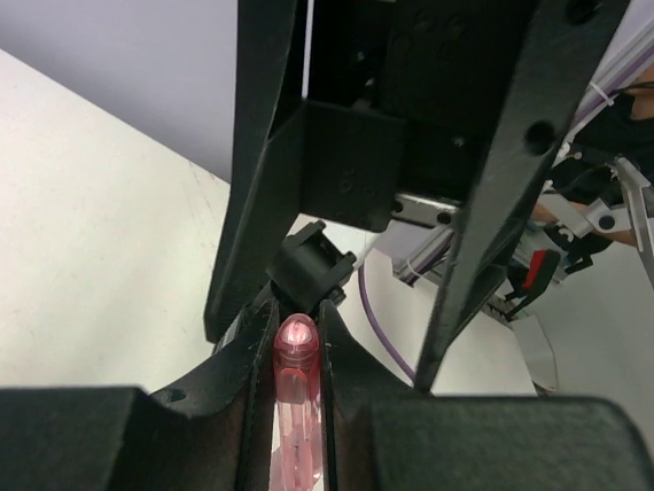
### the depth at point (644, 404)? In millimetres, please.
2029 mm

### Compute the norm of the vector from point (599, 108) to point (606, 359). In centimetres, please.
208 cm

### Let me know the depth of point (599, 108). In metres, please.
0.63 m

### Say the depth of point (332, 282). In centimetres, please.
44 cm

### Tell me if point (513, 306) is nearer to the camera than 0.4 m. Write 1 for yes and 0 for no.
0

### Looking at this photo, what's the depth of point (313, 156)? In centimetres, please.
18 cm

